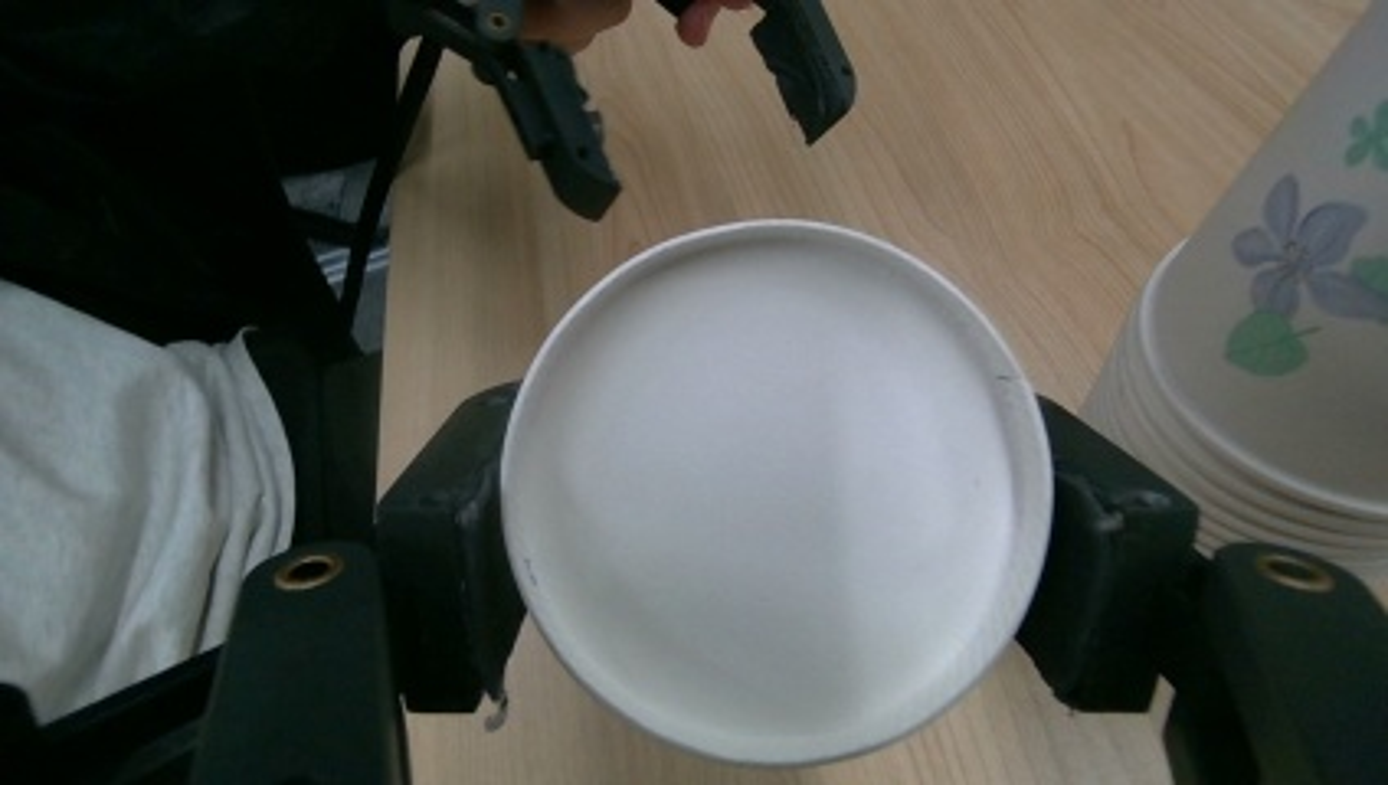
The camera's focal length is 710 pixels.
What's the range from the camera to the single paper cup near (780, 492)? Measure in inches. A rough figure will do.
3 inches.
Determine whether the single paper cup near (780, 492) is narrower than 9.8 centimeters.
Yes.
